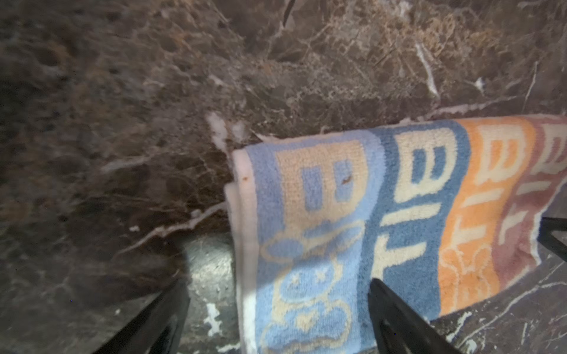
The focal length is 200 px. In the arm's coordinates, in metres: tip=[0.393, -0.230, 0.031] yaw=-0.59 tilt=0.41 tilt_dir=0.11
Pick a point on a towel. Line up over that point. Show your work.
Towel: pixel (414, 205)
Spot straight below the gripper: (274, 291)
Error right in the picture ≈ 0.078 m
Error up in the picture ≈ 0.032 m
Picture right, in the arm's axes = (cos(yaw), sin(yaw)) = (cos(-0.59), sin(-0.59)) = (0.831, -0.556)
Picture up, in the arm's axes = (-sin(yaw), cos(yaw)) = (0.556, 0.831)
Move = error right · picture right + error up · picture up = 0.078 · (0.831, -0.556) + 0.032 · (0.556, 0.831) = (0.083, -0.017) m
Goal = tip + move = (0.393, -0.230) + (0.083, -0.017) = (0.476, -0.247) m
Distance to move = √(0.083² + (-0.017)²) = 0.085 m
Already lined up (within 0.02 m)? 0.085 ≥ 0.02, so no
